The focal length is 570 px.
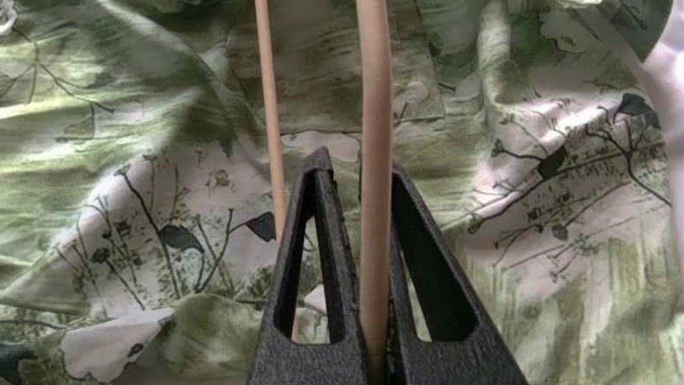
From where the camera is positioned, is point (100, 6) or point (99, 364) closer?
point (99, 364)

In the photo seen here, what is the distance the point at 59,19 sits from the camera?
32.9cm

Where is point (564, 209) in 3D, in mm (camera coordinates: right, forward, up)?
(111, 289, -8)

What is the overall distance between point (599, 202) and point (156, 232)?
227 mm

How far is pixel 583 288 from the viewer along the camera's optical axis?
0.279 meters

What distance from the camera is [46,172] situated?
292mm

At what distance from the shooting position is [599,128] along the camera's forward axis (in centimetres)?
28.7

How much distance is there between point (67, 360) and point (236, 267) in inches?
3.41

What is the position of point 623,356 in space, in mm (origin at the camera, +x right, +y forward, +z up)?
(129, 266, -75)

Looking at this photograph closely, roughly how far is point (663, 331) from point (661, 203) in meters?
0.064

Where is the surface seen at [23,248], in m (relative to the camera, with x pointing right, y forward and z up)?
(-0.162, 0.275, -0.029)

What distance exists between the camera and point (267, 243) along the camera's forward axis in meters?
0.284

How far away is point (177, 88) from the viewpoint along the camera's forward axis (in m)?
0.318

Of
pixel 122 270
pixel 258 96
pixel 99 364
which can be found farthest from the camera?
pixel 258 96

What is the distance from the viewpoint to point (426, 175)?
29.9cm

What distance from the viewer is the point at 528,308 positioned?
0.273 metres

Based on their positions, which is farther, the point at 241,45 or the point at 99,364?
the point at 241,45

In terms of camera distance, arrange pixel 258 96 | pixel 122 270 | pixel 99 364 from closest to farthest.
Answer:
pixel 99 364, pixel 122 270, pixel 258 96

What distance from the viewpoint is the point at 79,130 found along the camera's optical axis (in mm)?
308

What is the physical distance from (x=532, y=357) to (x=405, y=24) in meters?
0.195

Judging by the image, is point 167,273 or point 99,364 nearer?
point 99,364

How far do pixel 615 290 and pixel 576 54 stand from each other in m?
0.130

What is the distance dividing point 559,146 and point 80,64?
0.890 ft
